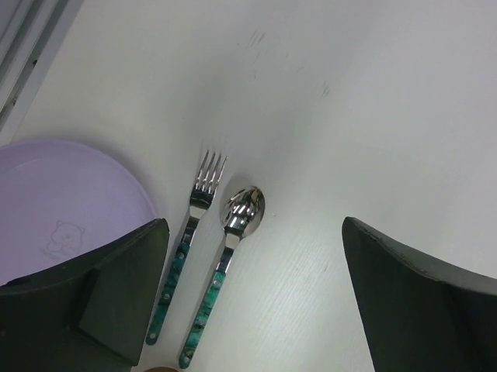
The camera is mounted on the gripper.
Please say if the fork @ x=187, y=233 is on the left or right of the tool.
Left
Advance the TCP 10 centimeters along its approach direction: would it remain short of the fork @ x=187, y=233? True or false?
False
